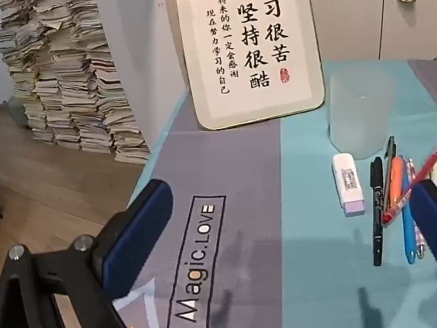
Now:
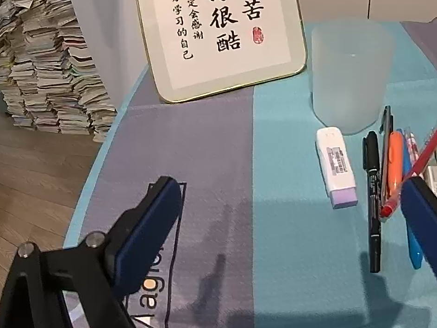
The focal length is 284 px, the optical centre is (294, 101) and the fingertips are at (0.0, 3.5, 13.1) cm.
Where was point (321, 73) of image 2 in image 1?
[337, 108]
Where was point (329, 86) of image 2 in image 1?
[344, 119]
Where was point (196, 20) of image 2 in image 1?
[232, 61]
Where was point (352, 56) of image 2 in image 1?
[363, 99]
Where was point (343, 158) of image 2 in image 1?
[354, 177]
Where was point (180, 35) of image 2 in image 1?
[218, 73]
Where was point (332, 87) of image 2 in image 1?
[346, 120]
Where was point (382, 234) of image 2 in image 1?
[383, 236]
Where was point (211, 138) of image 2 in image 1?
[245, 160]
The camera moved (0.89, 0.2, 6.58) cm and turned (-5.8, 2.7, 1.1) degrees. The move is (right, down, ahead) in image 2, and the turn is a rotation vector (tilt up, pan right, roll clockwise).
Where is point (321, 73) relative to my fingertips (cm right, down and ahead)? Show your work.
Same point in image 1: (337, 108)
Lens distortion: small
Without the rotation = (337, 108) rotated by (5.8, -2.7, -1.1) degrees = (323, 79)
Shift in y = 79 − 73 = 6 px, too small to triangulate
Depth by eye ≈ 25.9 cm
Right of the camera = (x − centre x) × depth / focal length = (321 − 294) × 25.9 / 284 = 2.5 cm
Down from the camera = (y − centre y) × depth / focal length = (73 − 101) × 25.9 / 284 = -2.6 cm
Offset = (right, down, depth) − fingertips = (2.5, -2.6, 25.9) − (0.0, 3.5, 13.1) = (2.5, -6.1, 12.8) cm
Would the fingertips close on that exact spot? no
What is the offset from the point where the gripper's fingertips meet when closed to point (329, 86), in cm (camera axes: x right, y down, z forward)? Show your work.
Same point in image 1: (344, 119)
Lens distortion: small
Without the rotation = (344, 119) rotated by (5.8, -2.7, -1.1) degrees = (330, 89)
Shift in y = 89 − 86 = 3 px, too small to triangulate
Depth by eye ≈ 25.7 cm
Right of the camera = (x − centre x) × depth / focal length = (329 − 294) × 25.7 / 284 = 3.2 cm
Down from the camera = (y − centre y) × depth / focal length = (86 − 101) × 25.7 / 284 = -1.4 cm
Offset = (right, down, depth) − fingertips = (3.2, -1.4, 25.7) − (0.0, 3.5, 13.1) = (3.2, -4.9, 12.6) cm
Would the fingertips close on that exact spot? no
